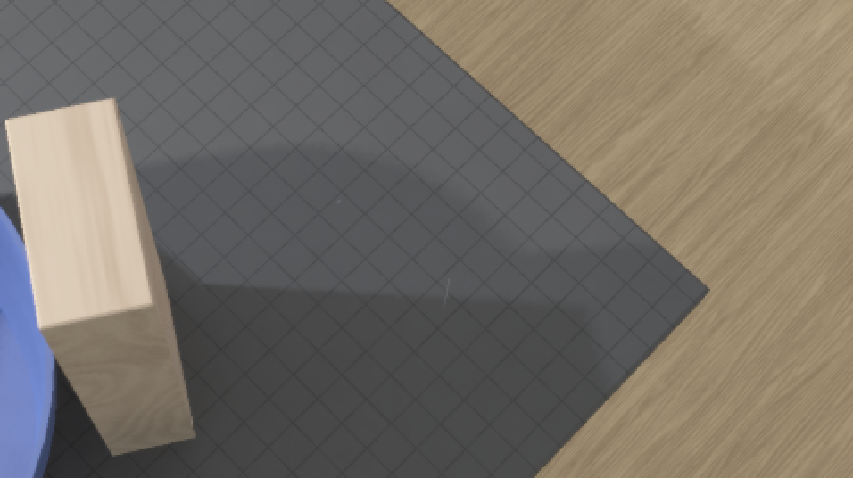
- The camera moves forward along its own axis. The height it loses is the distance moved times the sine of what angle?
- About 72°
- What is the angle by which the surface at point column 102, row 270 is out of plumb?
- About 90°
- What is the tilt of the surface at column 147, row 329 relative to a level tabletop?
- About 90°
